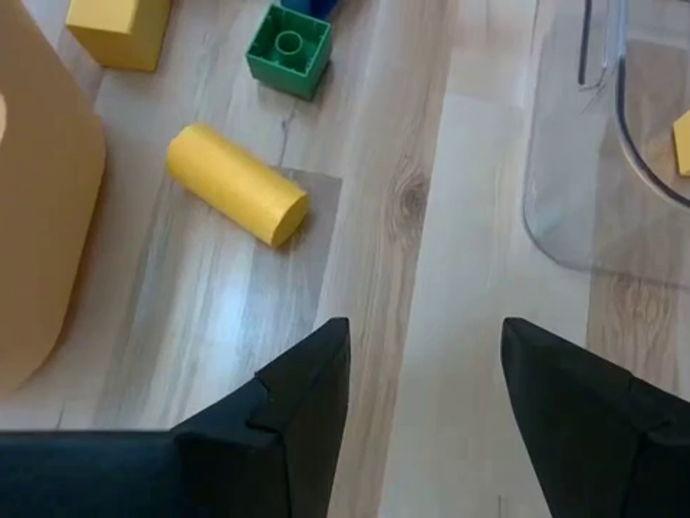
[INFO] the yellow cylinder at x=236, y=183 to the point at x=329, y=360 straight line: 0.142 meters
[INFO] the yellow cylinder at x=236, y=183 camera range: 0.211 meters
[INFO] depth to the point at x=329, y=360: 0.087 meters
